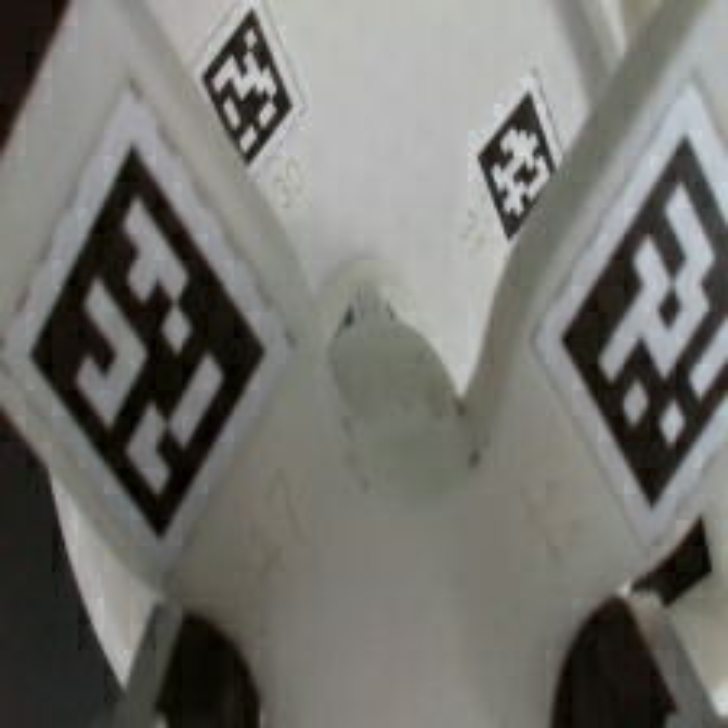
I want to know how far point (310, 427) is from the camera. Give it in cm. 6.2 cm or so.
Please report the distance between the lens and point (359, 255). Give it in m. 0.170 m or so.
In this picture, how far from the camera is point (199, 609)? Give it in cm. 6.7 cm or so.
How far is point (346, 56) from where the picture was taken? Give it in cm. That's 16.0 cm.
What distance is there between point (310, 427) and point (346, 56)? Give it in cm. I'd say 11.4 cm.
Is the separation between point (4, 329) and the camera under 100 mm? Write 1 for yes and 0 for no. 1
